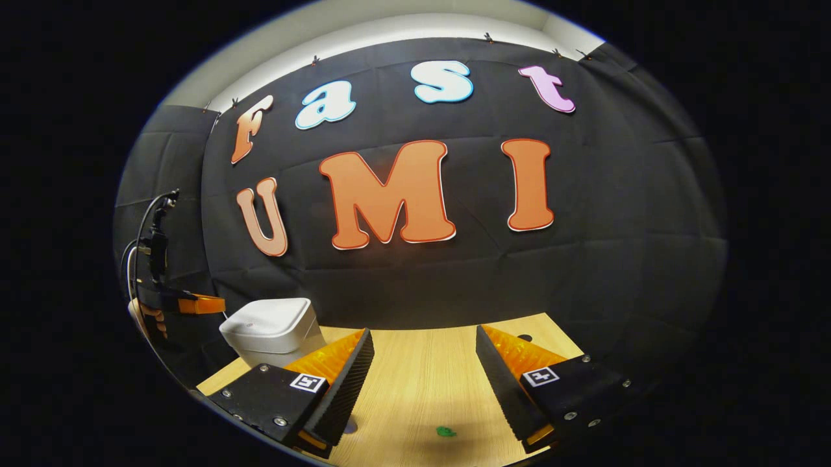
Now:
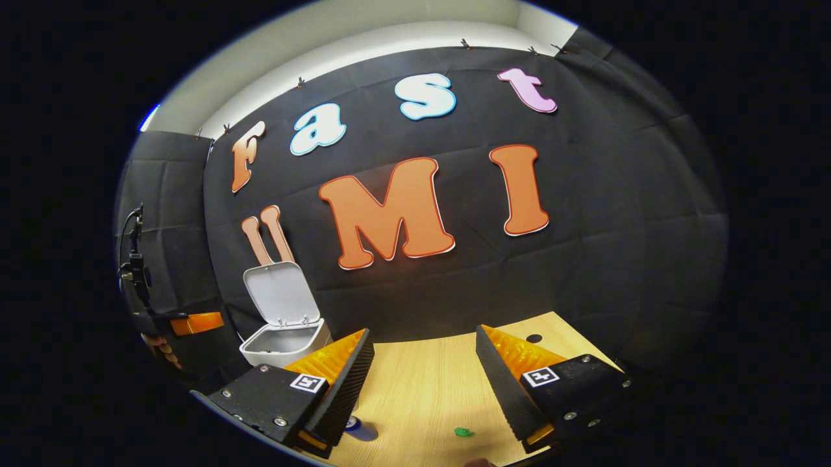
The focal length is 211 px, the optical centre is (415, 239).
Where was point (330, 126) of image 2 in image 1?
[340, 103]
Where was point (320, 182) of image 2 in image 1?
[322, 157]
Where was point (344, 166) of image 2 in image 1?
[349, 142]
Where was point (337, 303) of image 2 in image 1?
[327, 284]
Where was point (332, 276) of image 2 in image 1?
[323, 255]
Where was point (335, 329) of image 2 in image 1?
[322, 312]
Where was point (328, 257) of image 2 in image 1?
[321, 235]
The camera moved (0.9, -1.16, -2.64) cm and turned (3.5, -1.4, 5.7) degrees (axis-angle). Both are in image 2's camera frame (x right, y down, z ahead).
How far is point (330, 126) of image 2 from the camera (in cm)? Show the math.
Same point in image 1: (340, 103)
Lens distortion: too large to triangulate
Depth by eye: about 53.8 cm
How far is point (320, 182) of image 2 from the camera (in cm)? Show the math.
Same point in image 1: (322, 157)
Lens distortion: too large to triangulate
Depth by eye: about 57.3 cm
